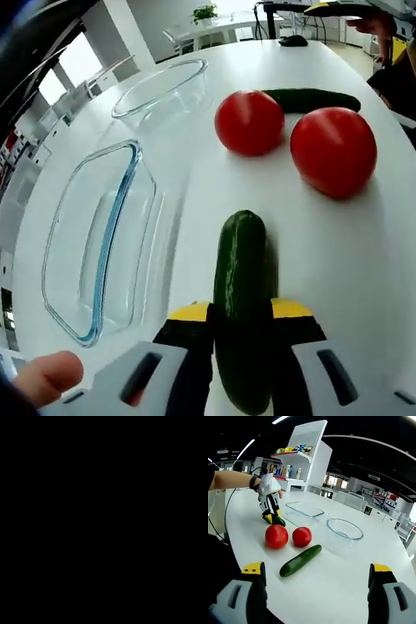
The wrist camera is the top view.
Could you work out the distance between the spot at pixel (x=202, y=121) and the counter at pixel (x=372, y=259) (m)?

0.255m

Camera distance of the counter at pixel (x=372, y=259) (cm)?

9.6cm

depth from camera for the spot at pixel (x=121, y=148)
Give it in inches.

6.7in

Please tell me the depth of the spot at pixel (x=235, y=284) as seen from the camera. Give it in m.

0.096m

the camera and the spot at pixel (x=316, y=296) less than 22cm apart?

Yes

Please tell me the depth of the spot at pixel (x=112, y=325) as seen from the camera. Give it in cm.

14.8cm

